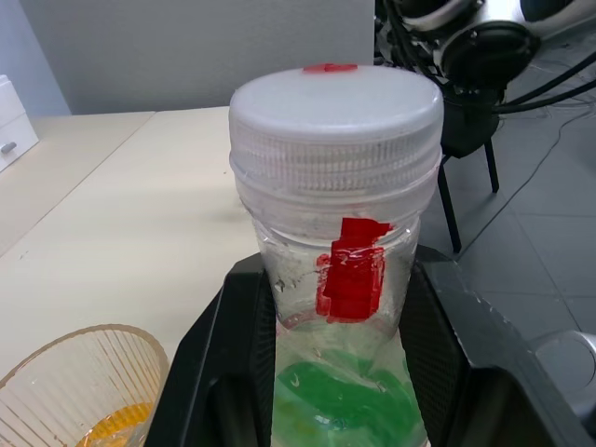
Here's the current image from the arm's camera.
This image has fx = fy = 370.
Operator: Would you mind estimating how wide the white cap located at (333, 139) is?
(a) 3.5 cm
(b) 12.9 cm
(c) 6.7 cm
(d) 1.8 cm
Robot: (a) 3.5 cm
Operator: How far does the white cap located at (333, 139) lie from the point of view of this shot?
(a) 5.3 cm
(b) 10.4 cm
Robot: (a) 5.3 cm
